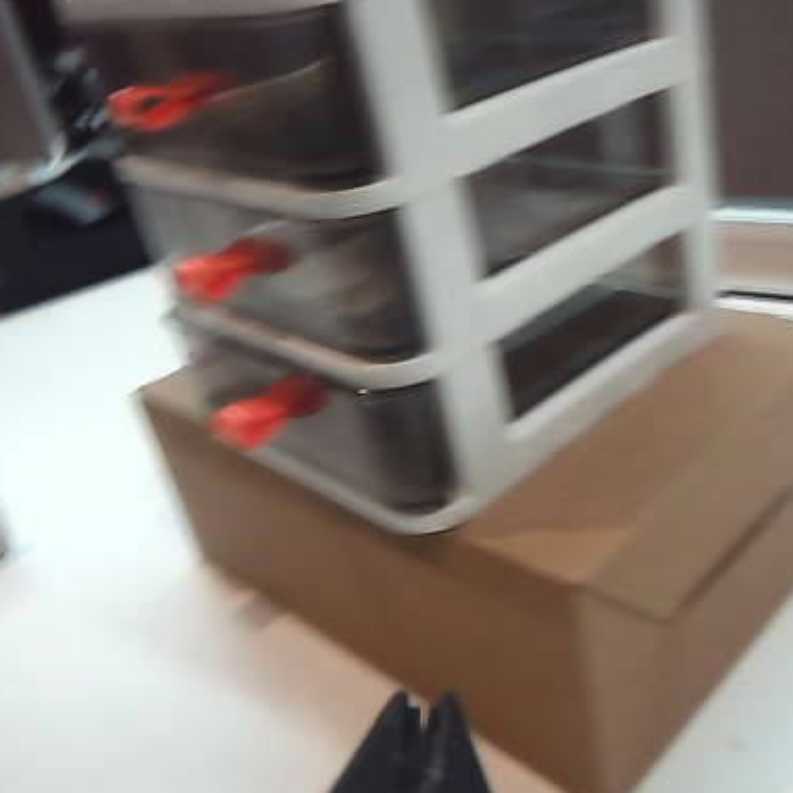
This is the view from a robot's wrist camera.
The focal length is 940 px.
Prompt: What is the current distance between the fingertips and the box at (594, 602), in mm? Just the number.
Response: 169

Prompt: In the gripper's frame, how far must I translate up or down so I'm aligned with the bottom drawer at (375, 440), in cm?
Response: 8.2 down

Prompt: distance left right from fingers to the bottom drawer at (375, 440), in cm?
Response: 3.6 to the left

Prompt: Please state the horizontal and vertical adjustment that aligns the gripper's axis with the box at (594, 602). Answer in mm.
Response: 28 to the right / 109 down

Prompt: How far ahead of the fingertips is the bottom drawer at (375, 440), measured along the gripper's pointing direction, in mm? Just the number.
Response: 162

